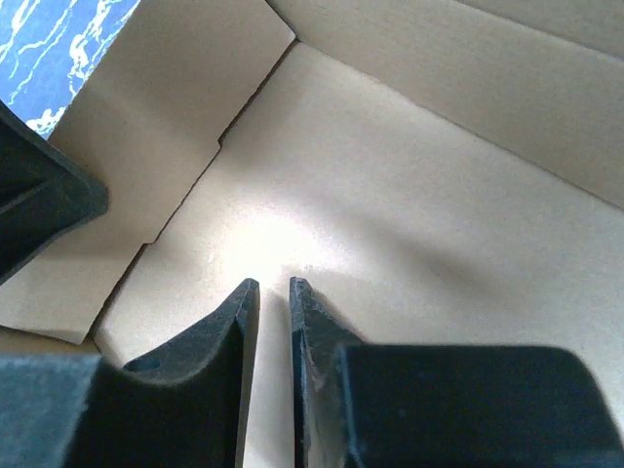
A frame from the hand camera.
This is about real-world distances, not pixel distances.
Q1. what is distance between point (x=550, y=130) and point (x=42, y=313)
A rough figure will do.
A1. They're about 20 centimetres apart.

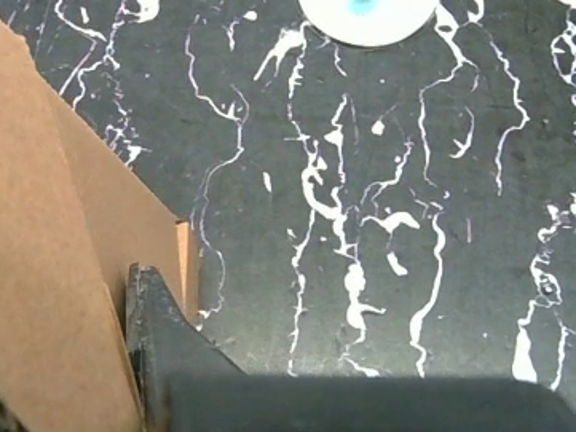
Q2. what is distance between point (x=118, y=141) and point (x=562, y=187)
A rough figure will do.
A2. They're about 21 centimetres apart.

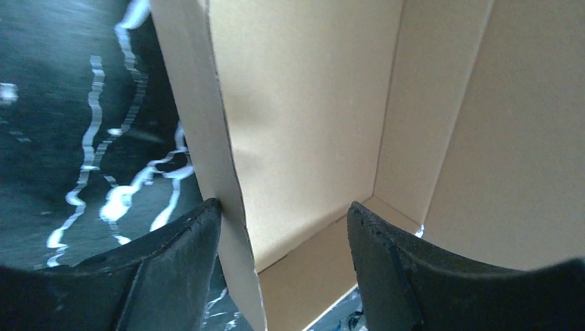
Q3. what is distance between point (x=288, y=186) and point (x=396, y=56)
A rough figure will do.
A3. They're about 13 centimetres apart.

